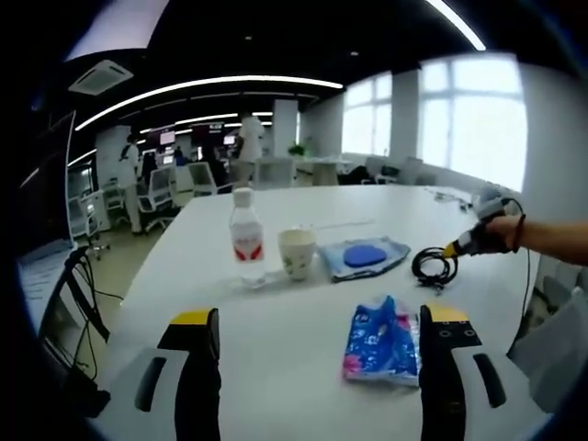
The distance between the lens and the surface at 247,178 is 239 centimetres.
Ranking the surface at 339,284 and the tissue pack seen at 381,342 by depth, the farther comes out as the surface at 339,284.
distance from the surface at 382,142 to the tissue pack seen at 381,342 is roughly 369 centimetres
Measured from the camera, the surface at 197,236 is 52 centimetres away.
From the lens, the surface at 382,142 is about 325 centimetres away.
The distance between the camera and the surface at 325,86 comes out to 437 centimetres.
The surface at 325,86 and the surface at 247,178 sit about 397 centimetres from each other.
